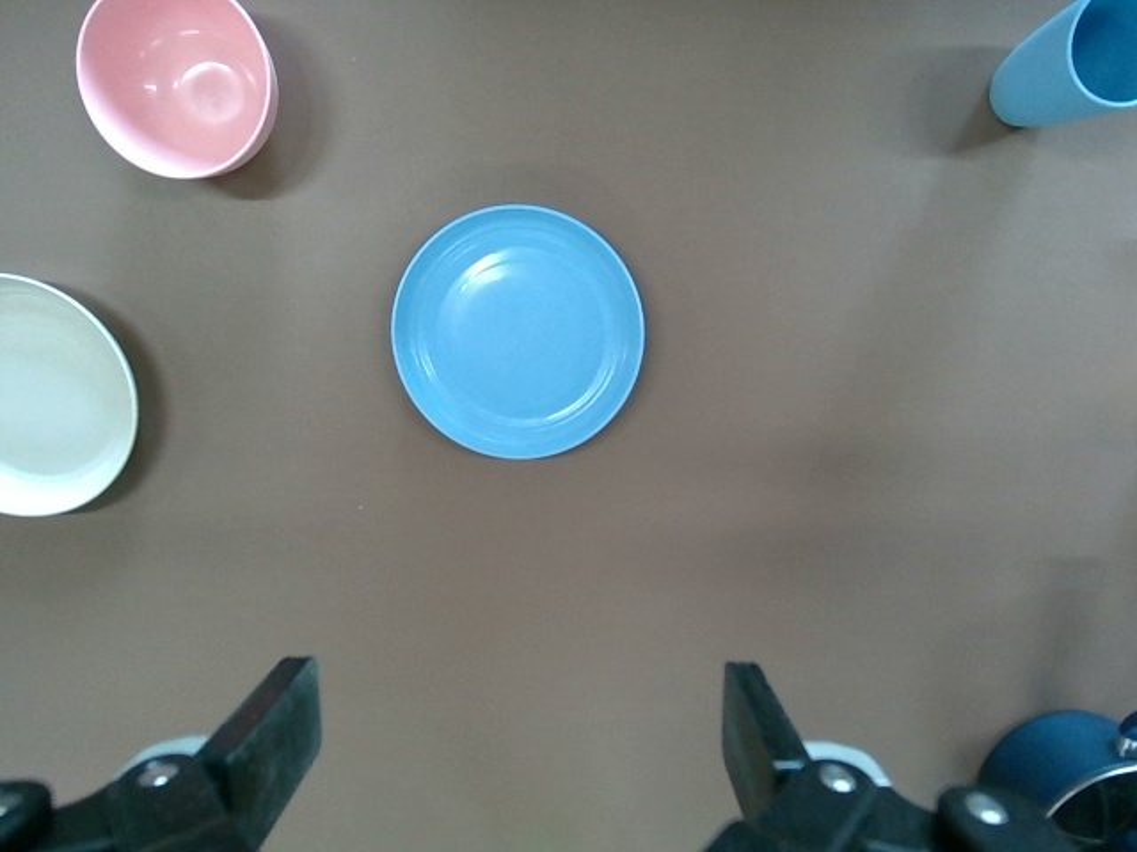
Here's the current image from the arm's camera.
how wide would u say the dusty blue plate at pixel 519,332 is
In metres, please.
0.201
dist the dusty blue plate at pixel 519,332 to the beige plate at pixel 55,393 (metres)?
0.391
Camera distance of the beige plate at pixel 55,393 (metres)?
0.567
